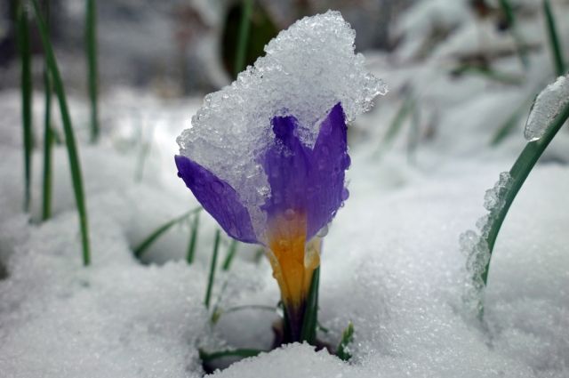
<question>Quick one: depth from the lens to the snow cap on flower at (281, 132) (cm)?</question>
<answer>The depth is 14.2 cm.</answer>
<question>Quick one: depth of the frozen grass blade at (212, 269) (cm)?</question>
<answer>The depth is 17.5 cm.</answer>
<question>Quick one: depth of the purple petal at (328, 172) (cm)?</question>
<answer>The depth is 14.4 cm.</answer>
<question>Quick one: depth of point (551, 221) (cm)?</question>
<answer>The depth is 18.7 cm.</answer>
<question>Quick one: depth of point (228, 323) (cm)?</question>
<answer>The depth is 18.3 cm.</answer>
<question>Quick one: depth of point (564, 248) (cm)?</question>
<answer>The depth is 17.3 cm.</answer>
